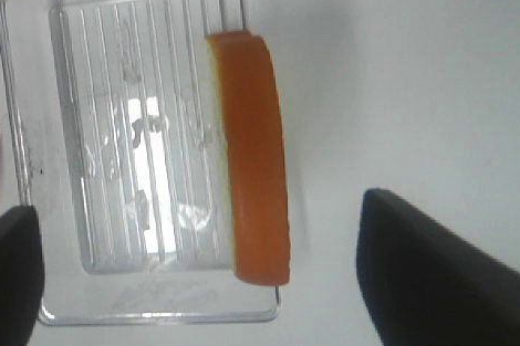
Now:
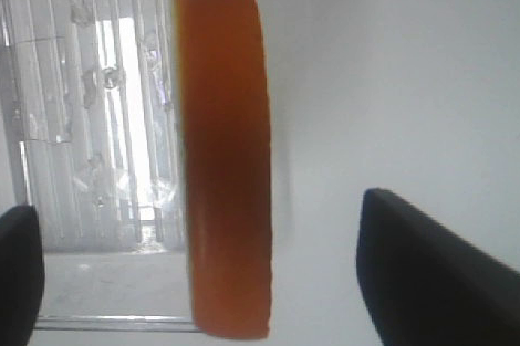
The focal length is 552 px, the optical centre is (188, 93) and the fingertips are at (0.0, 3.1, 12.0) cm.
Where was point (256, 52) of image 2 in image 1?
[270, 81]
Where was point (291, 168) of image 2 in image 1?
[305, 199]
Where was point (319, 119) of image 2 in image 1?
[325, 156]
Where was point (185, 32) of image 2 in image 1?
[222, 69]
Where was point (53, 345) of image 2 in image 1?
[112, 338]
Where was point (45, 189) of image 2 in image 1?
[101, 216]
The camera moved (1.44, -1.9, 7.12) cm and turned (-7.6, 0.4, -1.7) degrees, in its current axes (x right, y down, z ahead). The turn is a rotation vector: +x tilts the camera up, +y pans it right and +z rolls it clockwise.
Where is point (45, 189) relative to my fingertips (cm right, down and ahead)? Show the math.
Same point in image 1: (101, 216)
Lens distortion: small
With the camera's turn undone = (101, 216) rotated by (7.6, -0.4, 1.7) degrees = (96, 138)
Disparity in x = 96 - 45 = 51 px
Pixels from centre = 96 - 188 = -92 px
Depth = (focal length * move right - pixels from centre * move ahead) / disparity = (552 * 1.44 - (-92) * 7.12) / 51 = (794.88 - (-655.04)) / 51 = 1449.92 / 51 = 28.4 cm
Right of the camera = (x - centre x) * depth / focal length = (45 - 188) * 28.4 / 552 = -7.4 cm
Down from the camera = (y - centre y) * depth / focal length = (189 - 93) * 28.4 / 552 = 4.9 cm
From the fingertips = (right, down, depth) - fingertips = (-7.4, 4.9, 28.4) - (0.0, 3.1, 12.0) = (-7.4, 1.8, 16.4) cm
Is that point where the fingertips would close? no
